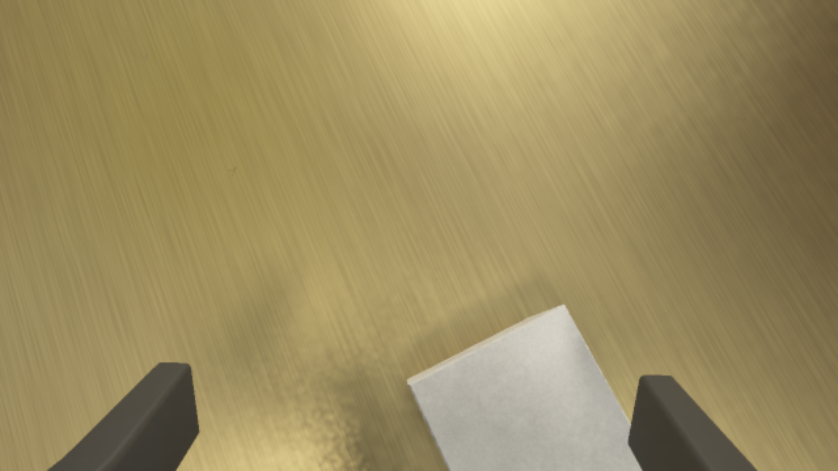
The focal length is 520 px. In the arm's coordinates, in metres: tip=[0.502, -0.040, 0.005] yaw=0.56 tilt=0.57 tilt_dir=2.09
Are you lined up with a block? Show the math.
Block: pixel (525, 403)
Spot straight below the gripper: (409, 386)
Error right in the image ≈ 0.035 m
Error up in the image ≈ -0.002 m
Image right, in the arm's axes = (cos(yaw), sin(yaw)) = (cos(0.56), sin(0.56)) = (0.847, 0.531)
Image up, in the arm's axes = (-sin(yaw), cos(yaw)) = (-0.531, 0.847)
Move = error right × image right + error up × image up = 0.035 × (0.847, 0.531) + (-0.002) × (-0.531, 0.847) = (0.031, 0.017) m
Target = tip + move = (0.502, -0.040) + (0.031, 0.017) = (0.533, -0.023) m
Distance to move = √(0.031² + 0.017²) = 0.035 m
Lined up (within 0.02 m)? 0.035 ≥ 0.02, so no
